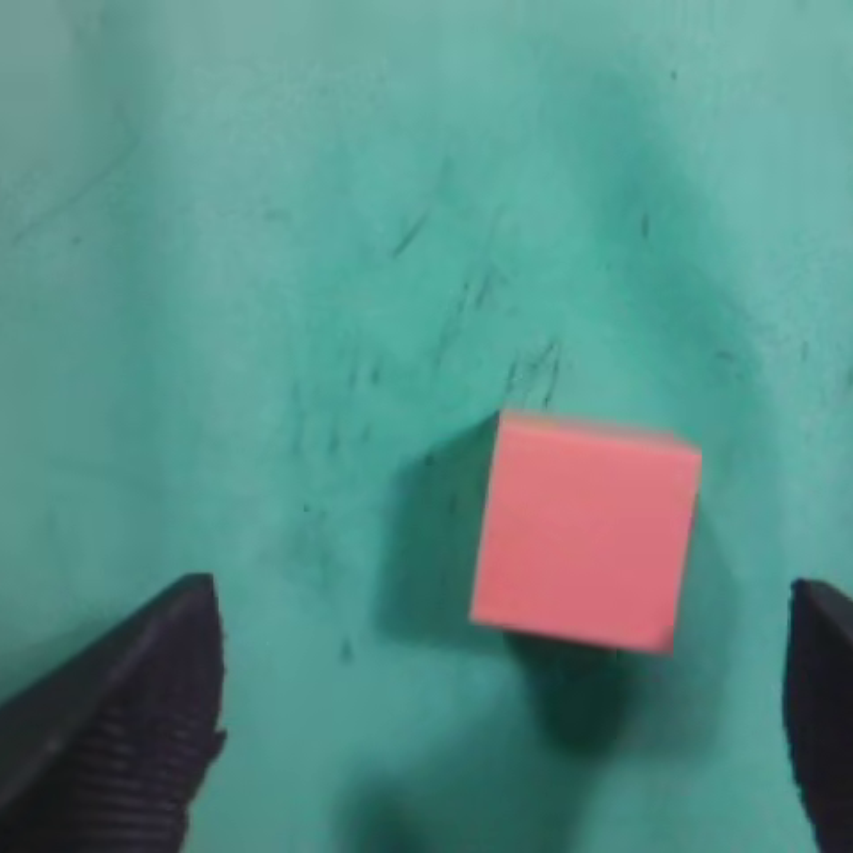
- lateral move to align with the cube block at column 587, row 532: 1.4cm to the right
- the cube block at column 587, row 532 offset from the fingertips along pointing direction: 1.1cm
